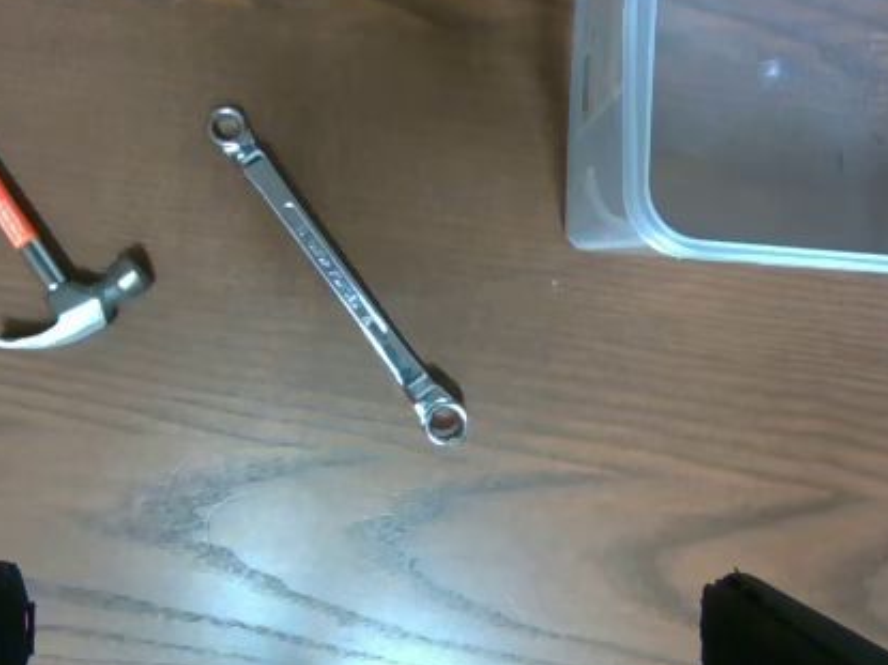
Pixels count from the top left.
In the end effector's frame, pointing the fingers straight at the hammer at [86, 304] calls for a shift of 112 mm to the left and 29 mm down.
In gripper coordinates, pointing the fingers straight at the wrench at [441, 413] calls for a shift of 31 mm to the right and 77 mm down.
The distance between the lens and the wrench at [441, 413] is 293 mm.
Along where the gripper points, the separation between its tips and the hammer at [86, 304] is 187 mm.
